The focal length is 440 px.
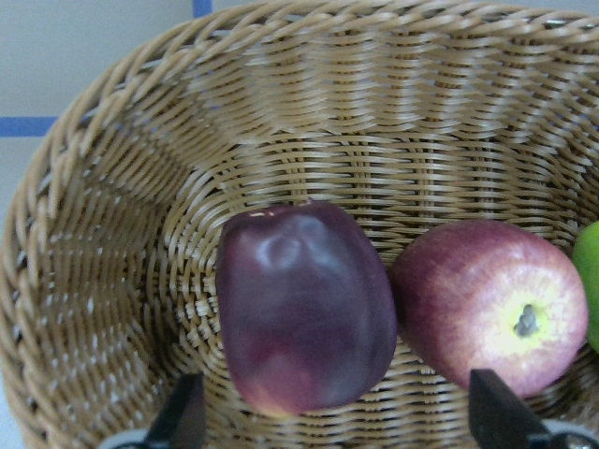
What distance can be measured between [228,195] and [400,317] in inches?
4.09

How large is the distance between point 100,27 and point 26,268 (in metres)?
0.128

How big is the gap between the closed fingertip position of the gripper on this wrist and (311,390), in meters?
0.009

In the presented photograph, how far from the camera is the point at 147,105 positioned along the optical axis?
17.0cm

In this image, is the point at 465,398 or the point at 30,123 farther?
the point at 465,398

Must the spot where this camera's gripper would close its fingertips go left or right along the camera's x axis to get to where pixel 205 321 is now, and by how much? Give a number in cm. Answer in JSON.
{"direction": "left", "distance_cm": 6.1}

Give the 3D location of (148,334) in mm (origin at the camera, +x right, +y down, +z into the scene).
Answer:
(-78, 56, 223)

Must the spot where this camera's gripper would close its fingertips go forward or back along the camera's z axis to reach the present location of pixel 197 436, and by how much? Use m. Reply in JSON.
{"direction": "back", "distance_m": 0.024}

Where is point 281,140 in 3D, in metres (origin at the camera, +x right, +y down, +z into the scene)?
(-0.011, -0.044, 0.227)

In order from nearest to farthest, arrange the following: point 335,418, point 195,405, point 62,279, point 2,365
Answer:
point 195,405, point 2,365, point 62,279, point 335,418

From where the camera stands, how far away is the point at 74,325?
0.183 meters

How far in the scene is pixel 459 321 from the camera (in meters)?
0.165

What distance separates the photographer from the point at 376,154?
234 mm

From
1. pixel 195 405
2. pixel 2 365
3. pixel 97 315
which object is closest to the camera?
pixel 195 405

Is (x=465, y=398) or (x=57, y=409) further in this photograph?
(x=465, y=398)

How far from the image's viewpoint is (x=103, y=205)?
0.604 feet

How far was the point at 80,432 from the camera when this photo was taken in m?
0.172

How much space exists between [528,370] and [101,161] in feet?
0.609

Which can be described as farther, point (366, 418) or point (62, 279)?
point (366, 418)

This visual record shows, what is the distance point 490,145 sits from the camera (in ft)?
0.790

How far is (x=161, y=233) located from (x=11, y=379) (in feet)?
0.296

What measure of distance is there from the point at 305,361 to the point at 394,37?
0.134 m

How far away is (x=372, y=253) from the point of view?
17.3 cm

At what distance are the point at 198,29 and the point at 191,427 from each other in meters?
0.140

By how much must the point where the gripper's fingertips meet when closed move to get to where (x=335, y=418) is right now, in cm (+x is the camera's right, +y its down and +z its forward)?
(0.6, 4.6, 7.2)

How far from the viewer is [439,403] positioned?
24.2 cm

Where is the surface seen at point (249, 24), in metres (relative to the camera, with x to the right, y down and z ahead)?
(-0.020, -0.077, 0.168)
